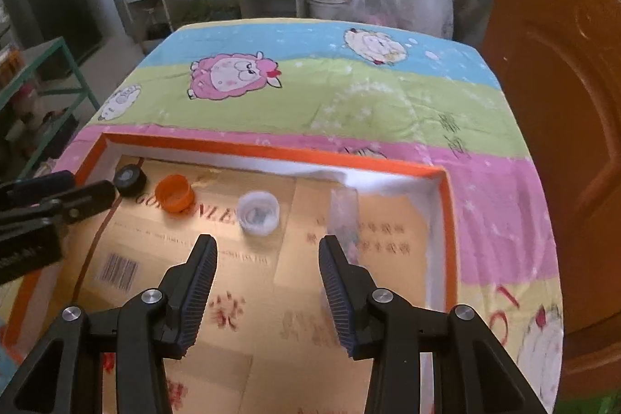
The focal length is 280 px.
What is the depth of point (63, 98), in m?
1.503
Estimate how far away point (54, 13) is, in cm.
157.0
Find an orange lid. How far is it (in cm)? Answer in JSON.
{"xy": [174, 195], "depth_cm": 21.7}
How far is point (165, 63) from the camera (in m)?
0.374
